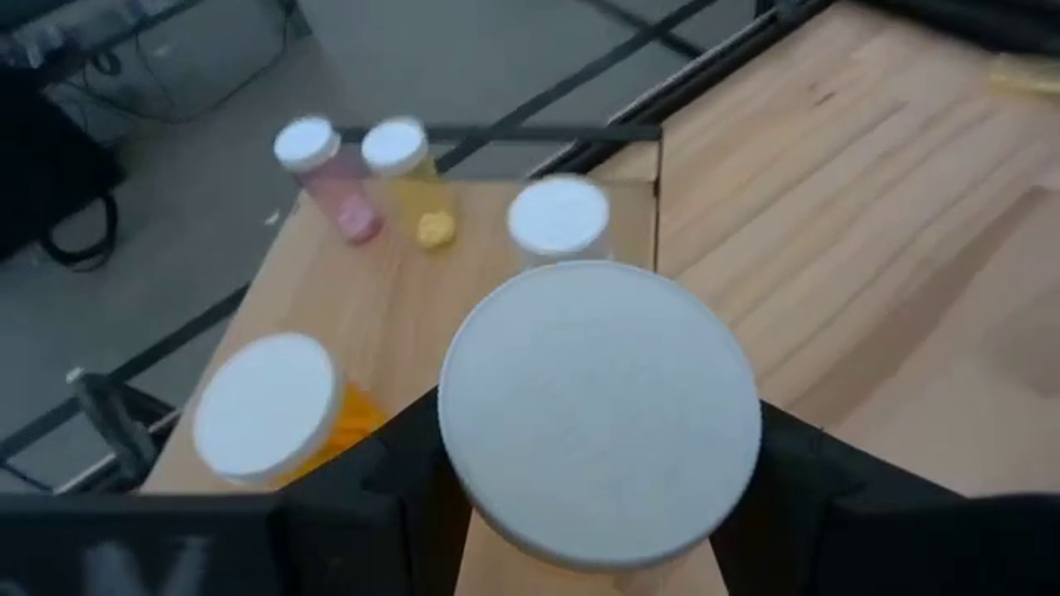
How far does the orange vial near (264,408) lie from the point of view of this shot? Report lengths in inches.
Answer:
6.0 inches.
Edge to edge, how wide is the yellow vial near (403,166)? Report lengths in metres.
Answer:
0.024 metres.
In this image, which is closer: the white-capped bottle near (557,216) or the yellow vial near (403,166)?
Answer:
The white-capped bottle.
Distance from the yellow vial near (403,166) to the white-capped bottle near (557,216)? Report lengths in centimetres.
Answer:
7.8 centimetres.
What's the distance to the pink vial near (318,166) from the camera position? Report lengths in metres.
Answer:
0.230 metres.
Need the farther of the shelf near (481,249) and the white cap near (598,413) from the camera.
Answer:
The shelf.
